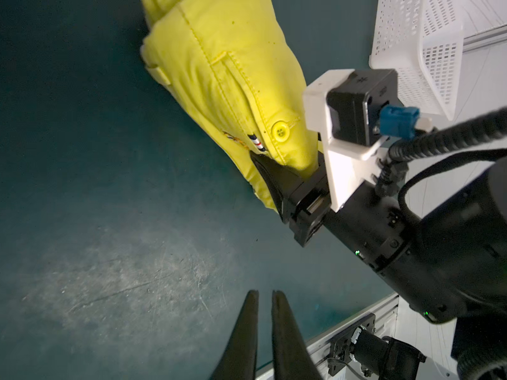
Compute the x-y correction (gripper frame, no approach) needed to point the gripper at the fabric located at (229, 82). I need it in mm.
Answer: To line the gripper up with the fabric located at (229, 82) in its own frame, it should move 27 millimeters to the left and 80 millimeters up.
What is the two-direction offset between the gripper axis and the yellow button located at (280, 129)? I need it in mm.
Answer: Move the gripper 10 millimeters to the right and 48 millimeters up.
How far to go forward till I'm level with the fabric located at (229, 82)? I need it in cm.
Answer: 11 centimeters more.
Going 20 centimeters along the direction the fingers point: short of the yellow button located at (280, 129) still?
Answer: No.
